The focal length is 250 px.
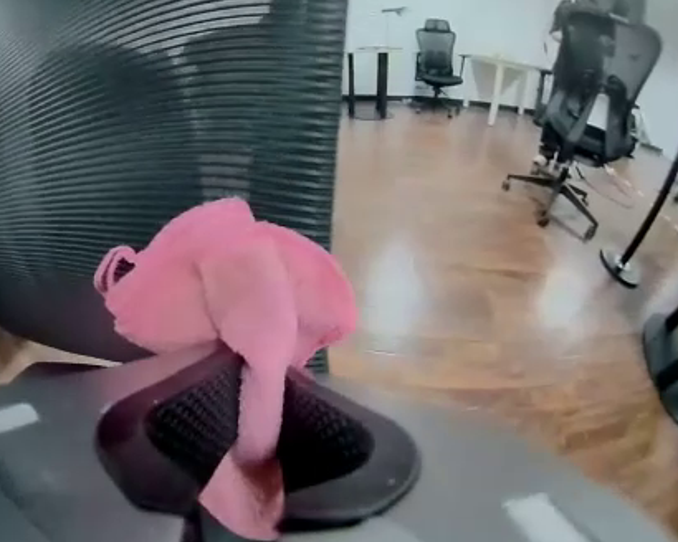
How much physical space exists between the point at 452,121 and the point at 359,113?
1067 mm

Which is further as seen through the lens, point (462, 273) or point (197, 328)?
point (462, 273)

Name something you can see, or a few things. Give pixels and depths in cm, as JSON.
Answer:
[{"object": "cloth", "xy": [230, 301], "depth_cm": 9.0}]

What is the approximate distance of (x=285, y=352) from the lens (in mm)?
94

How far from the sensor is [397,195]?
145.6 cm

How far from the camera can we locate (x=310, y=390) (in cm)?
8.5

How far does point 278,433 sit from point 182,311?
0.219 ft

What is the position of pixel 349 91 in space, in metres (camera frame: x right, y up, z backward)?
(0.240, 2.074, -2.528)

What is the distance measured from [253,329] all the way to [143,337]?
0.052m

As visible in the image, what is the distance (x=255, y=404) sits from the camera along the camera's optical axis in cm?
9.3

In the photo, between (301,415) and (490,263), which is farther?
(490,263)

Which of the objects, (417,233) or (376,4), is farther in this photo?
(376,4)

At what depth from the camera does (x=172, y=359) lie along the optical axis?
0.071m

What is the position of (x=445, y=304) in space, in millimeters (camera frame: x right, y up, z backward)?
(403, -132, -972)

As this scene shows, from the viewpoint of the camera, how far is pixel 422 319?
92.9 centimetres

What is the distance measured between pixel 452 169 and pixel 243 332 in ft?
6.454

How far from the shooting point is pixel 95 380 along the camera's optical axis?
0.047 m

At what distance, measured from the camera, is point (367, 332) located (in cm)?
88.3
